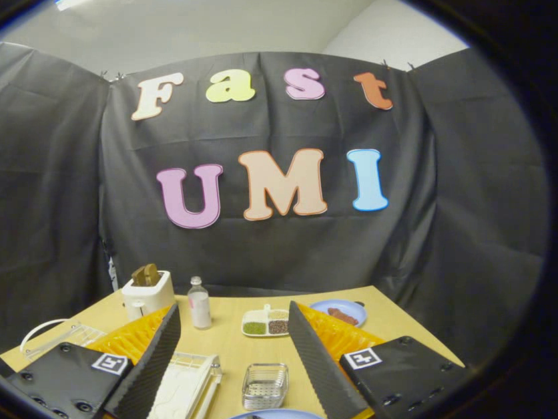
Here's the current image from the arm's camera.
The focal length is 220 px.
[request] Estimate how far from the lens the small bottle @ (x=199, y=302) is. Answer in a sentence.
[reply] In this image, the depth of the small bottle @ (x=199, y=302) is roughly 0.525 m.
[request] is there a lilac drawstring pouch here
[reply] no
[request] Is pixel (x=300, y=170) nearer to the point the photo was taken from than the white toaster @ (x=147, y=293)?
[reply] no
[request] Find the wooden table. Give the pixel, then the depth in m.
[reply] (x=231, y=347), 0.461 m
